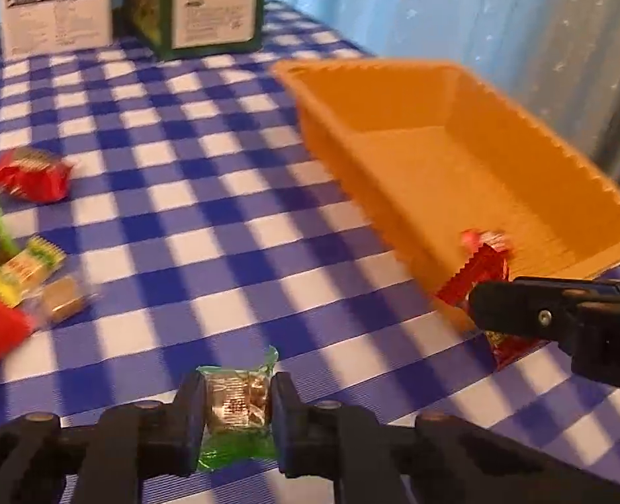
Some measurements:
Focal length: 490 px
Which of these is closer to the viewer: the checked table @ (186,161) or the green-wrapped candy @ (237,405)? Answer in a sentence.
The nearer to the camera, of the checked table @ (186,161) and the green-wrapped candy @ (237,405), is the green-wrapped candy.

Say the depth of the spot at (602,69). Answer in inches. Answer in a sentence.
The spot at (602,69) lies at roughly 39 inches from the camera.

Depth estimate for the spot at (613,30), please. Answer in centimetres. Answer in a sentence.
The spot at (613,30) lies at roughly 92 centimetres from the camera.

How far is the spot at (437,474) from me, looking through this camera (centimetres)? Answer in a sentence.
The spot at (437,474) sits 8 centimetres from the camera.

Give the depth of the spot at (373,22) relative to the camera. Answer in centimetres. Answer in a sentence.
Looking through the camera, the spot at (373,22) is about 88 centimetres away.

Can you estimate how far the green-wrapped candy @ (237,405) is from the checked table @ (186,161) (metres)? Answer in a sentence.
Taking depth into account, the checked table @ (186,161) and the green-wrapped candy @ (237,405) are 0.27 metres apart.

